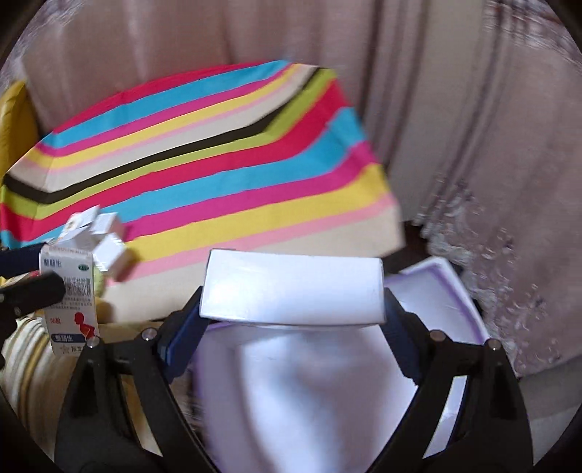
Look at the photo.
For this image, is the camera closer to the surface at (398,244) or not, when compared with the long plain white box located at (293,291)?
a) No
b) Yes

a

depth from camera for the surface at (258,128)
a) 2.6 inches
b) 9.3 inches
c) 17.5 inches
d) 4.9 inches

c

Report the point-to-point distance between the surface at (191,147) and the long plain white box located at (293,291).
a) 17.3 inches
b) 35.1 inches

a

